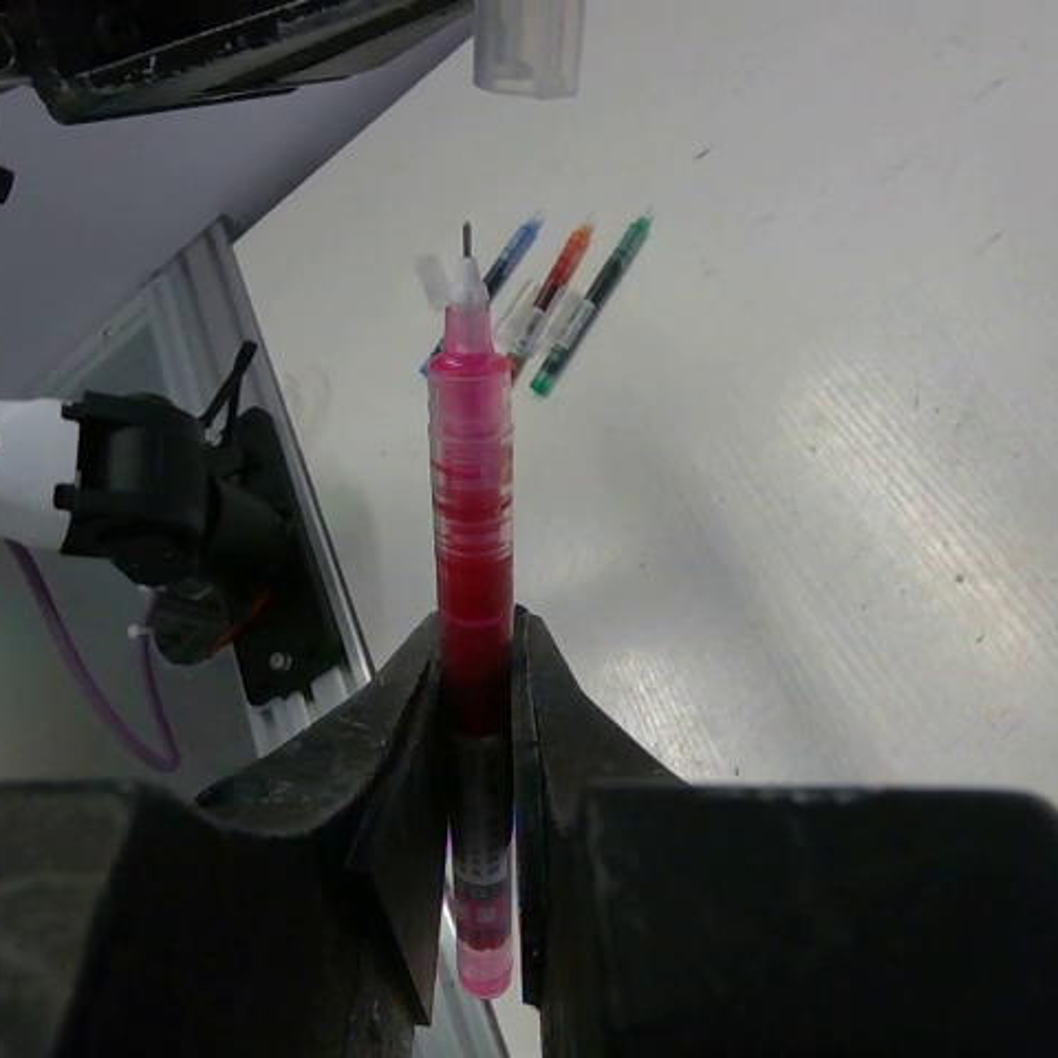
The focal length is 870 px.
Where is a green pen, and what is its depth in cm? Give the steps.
Pixel: (638, 232)
Endpoints: (535, 391), (651, 211)
Size in pixels = √((651 − 535)² + (391 − 211)²) = 214 px
Real size ≈ 12.3 cm
Distance from the camera = focal length × real size / size in pixels = 870 × 12.3 / 214 = 50.0 cm
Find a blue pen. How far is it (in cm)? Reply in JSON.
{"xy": [525, 236], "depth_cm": 53.5}
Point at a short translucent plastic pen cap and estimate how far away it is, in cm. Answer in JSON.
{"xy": [525, 38], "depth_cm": 10.2}
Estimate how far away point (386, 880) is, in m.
0.07
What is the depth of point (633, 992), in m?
0.03
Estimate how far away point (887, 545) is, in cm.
38.3
